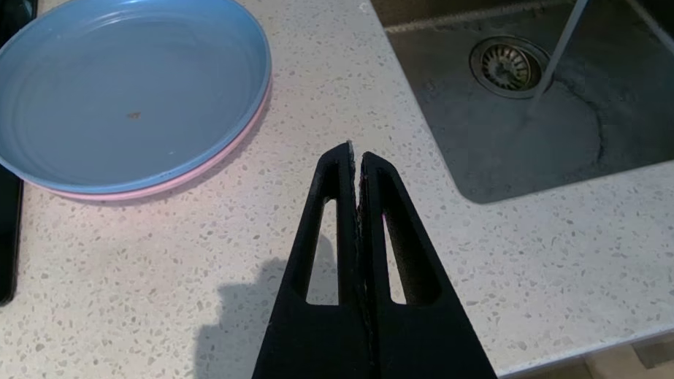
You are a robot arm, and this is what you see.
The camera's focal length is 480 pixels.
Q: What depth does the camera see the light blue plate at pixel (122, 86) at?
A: 32.8 centimetres
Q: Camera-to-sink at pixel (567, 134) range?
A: 63.5 centimetres
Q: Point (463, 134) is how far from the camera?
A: 63.0 centimetres
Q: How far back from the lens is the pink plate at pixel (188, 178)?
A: 28.4 centimetres
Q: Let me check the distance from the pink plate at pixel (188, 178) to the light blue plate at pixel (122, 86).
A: 10.1 centimetres
